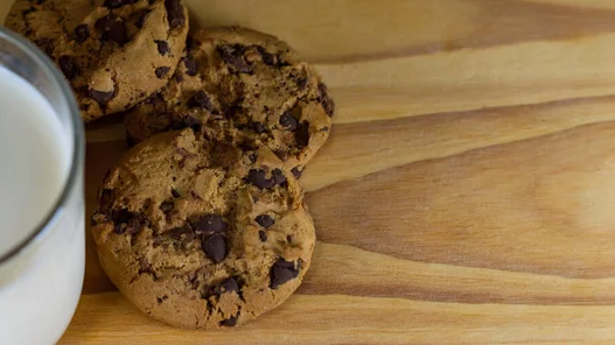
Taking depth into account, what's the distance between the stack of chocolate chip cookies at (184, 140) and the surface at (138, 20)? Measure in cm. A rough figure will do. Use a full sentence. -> The segment joining the stack of chocolate chip cookies at (184, 140) and the surface at (138, 20) has a length of 4 centimetres.
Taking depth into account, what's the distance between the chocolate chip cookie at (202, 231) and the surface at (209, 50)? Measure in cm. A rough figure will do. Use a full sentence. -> The segment joining the chocolate chip cookie at (202, 231) and the surface at (209, 50) has a length of 7 centimetres.
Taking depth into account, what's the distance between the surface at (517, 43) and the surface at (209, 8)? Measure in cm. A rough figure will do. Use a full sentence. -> The segment joining the surface at (517, 43) and the surface at (209, 8) has a length of 11 centimetres.
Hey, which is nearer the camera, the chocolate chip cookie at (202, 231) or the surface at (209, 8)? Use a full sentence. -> In the comparison between the chocolate chip cookie at (202, 231) and the surface at (209, 8), the closer to the camera is the chocolate chip cookie at (202, 231).
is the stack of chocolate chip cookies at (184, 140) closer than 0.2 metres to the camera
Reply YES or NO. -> NO
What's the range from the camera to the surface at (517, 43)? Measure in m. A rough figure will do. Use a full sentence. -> Seen from the camera, the surface at (517, 43) lies at a depth of 0.46 metres.
